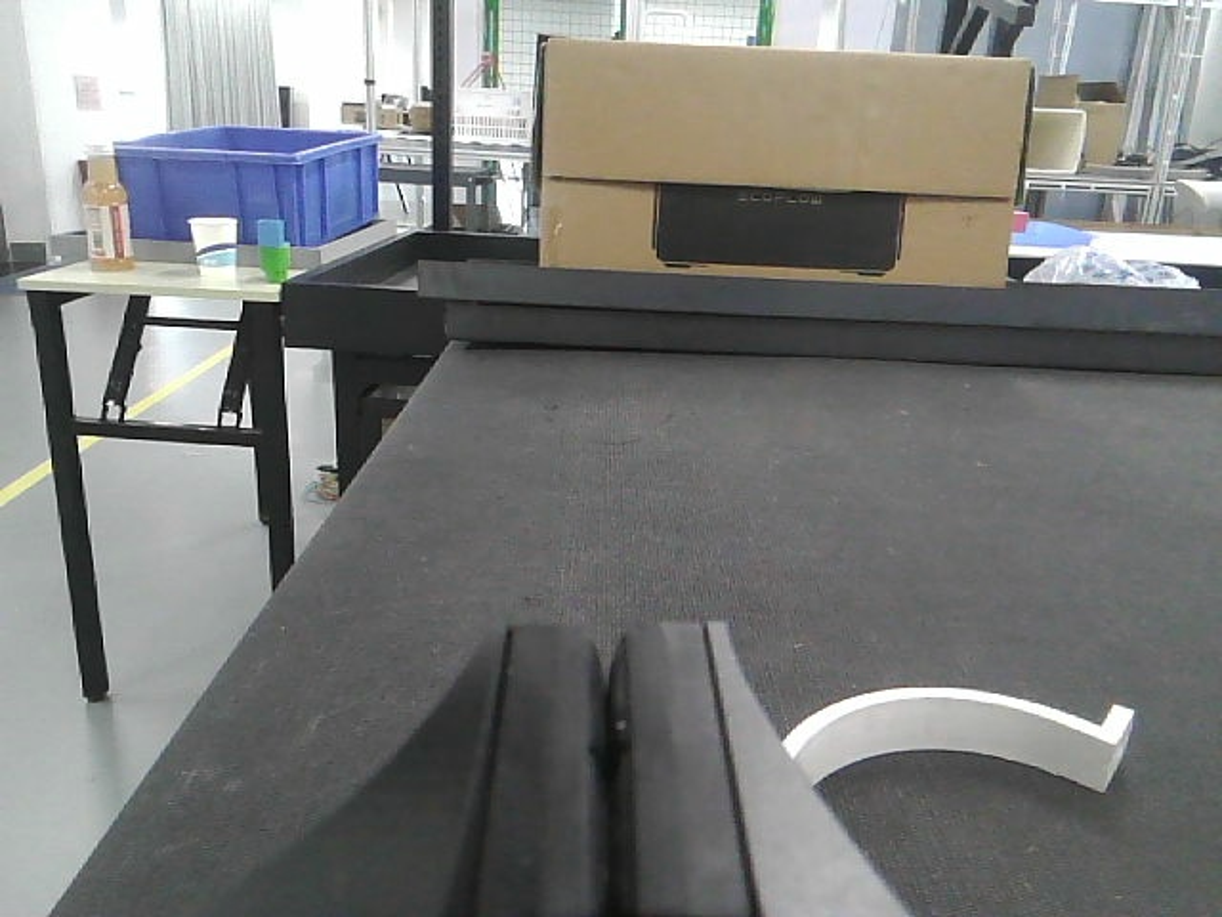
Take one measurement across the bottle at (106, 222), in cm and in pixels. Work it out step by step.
Real size ≈ 17.3 cm
Endpoints: (99, 147), (112, 270)
Size in pixels = √((112 − 99)² + (270 − 147)²) = 124 px
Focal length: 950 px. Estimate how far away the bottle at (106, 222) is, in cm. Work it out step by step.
Distance from the camera = focal length × real size / size in pixels = 950 × 17.3 / 124 = 132.5 cm
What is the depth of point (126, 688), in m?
1.558
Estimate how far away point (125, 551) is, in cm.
199.5
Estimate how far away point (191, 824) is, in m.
0.325
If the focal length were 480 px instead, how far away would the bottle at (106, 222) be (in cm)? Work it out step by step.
Distance from the camera = focal length × real size / size in pixels = 480 × 17.3 / 124 = 67.0 cm
